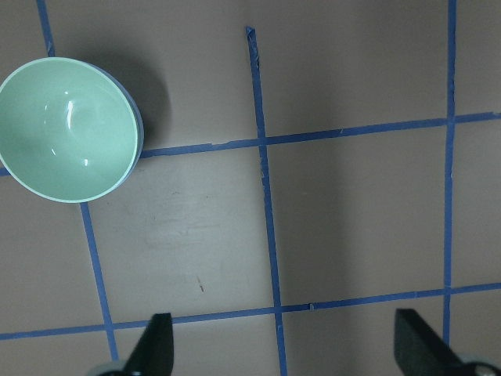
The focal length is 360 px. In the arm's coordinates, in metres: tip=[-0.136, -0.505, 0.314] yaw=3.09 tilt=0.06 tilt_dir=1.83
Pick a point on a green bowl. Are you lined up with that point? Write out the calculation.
Green bowl: pixel (72, 124)
Where the gripper would land: (259, 191)
Gap right in the picture ≈ -0.225 m
Gap up in the picture ≈ 0.092 m
Picture right, in the arm's axes = (cos(yaw), sin(yaw)) = (cos(3.09), sin(3.09)) = (-0.999, 0.052)
Picture up, in the arm's axes = (-sin(yaw), cos(yaw)) = (-0.052, -0.999)
Move = gap right · picture right + gap up · picture up = -0.225 · (-0.999, 0.052) + 0.092 · (-0.052, -0.999) = (0.220, -0.104) m
Target = tip + move = (-0.136, -0.505) + (0.220, -0.104) = (0.084, -0.609) m
Length of the move = √(0.220² + (-0.104)²) = 0.243 m
Lined up (within 0.02 m)? 0.243 ≥ 0.02, so no
